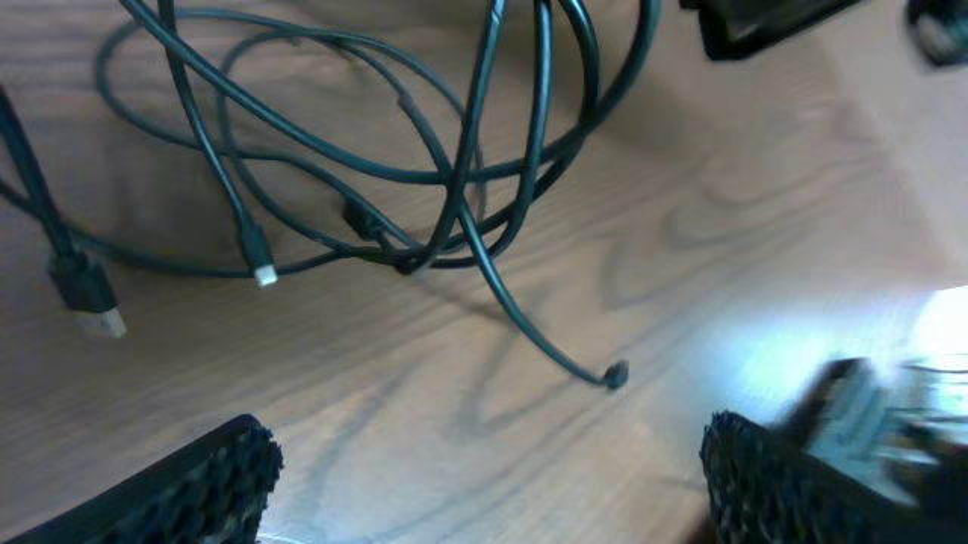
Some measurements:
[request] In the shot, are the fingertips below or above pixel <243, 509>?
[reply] Above
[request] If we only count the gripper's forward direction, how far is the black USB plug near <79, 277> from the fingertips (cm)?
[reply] Approximately 11.9 cm
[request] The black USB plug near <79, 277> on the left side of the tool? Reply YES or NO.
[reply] YES
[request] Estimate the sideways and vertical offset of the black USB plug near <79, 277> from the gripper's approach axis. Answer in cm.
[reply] 17.9 cm left / 2.3 cm down
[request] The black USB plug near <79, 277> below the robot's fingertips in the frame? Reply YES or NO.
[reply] NO
